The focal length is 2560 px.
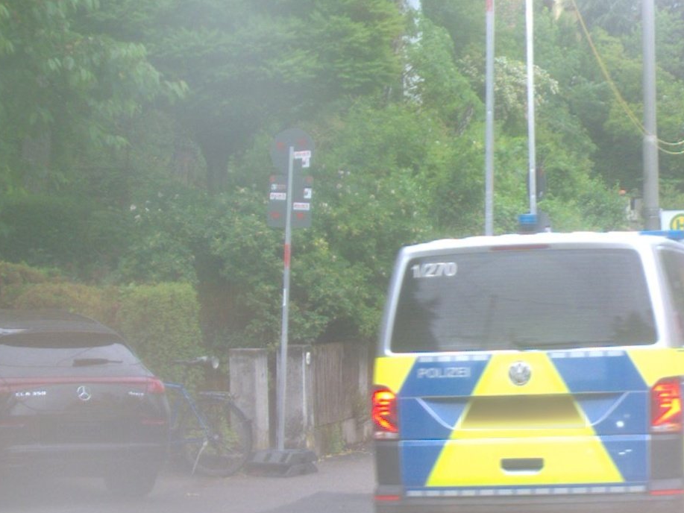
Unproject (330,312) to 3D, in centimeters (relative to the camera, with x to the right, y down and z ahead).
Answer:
(-12, 56, 2597)

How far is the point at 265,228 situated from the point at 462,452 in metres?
11.2

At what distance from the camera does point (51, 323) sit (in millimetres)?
19559

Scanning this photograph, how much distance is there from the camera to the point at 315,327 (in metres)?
25.0

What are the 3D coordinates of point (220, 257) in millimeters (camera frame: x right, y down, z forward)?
(-1230, 9, 25898)

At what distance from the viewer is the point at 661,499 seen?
45.1 ft

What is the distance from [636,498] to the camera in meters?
13.7

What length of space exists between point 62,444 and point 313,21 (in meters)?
8.16

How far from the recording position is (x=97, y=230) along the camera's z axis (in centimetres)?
2811

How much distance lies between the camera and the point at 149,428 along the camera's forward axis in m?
19.3

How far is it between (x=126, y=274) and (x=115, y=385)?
8298mm

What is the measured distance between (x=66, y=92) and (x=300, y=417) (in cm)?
759

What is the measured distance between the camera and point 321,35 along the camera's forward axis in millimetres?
26168

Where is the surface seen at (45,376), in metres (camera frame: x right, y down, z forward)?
(-2.23, 0.89, 19.18)

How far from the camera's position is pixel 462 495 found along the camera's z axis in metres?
13.9

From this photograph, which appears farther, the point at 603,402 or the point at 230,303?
the point at 230,303

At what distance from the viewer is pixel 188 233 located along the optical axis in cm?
2570

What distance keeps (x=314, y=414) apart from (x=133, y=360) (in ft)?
18.4

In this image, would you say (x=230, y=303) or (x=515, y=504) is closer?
(x=515, y=504)

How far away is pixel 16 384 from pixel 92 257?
9044mm
